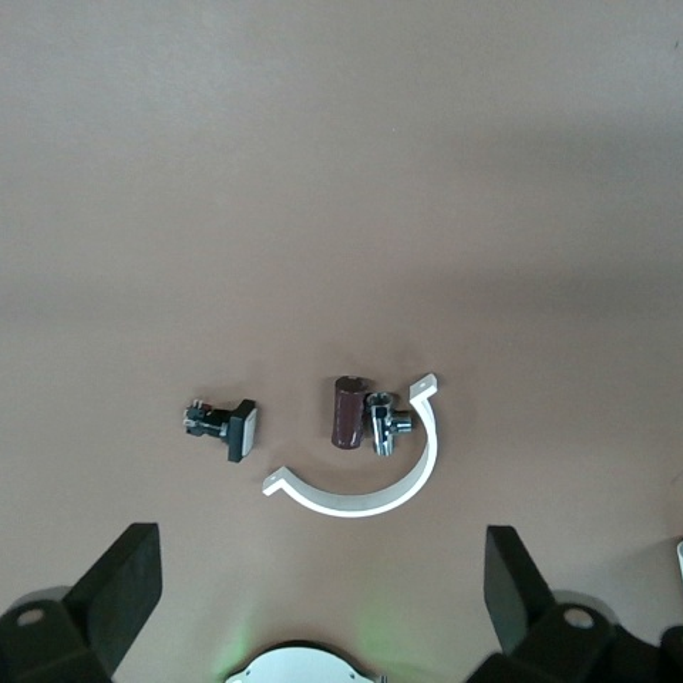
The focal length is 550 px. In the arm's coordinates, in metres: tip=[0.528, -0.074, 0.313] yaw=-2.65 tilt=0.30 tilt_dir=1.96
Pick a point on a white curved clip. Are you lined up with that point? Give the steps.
White curved clip: at (322, 501)
Where the gripper would land: (356, 276)
Gap right in the image ~ -0.038 m
Gap up in the image ~ -0.224 m
Image right, in the arm's axes = (cos(yaw), sin(yaw)) = (cos(-2.65), sin(-2.65)) = (-0.882, -0.472)
Image up, in the arm's axes = (-sin(yaw), cos(yaw)) = (0.472, -0.882)
Move = gap right * image right + gap up * image up = -0.038 * (-0.882, -0.472) + (-0.224) * (0.472, -0.882) = (-0.072, 0.216) m
Goal = tip + move = (0.528, -0.074) + (-0.072, 0.216) = (0.456, 0.142) m
Distance to move = sqrt((-0.072)**2 + 0.216**2) = 0.228 m
Lined up (within 0.02 m)? 0.228 >= 0.02, so no
